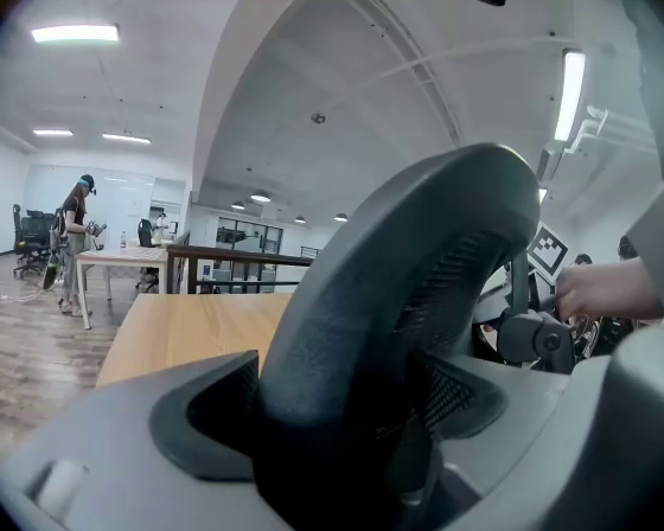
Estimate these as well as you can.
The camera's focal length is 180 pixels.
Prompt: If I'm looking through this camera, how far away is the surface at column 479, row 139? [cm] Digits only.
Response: 212.5

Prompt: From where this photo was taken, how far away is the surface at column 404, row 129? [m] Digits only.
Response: 2.629

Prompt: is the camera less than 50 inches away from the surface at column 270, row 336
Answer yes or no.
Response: yes

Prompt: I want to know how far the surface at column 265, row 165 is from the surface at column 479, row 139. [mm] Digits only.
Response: 5012

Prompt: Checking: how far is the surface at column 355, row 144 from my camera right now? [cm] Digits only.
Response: 335.0

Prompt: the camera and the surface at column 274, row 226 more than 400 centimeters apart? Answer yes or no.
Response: yes

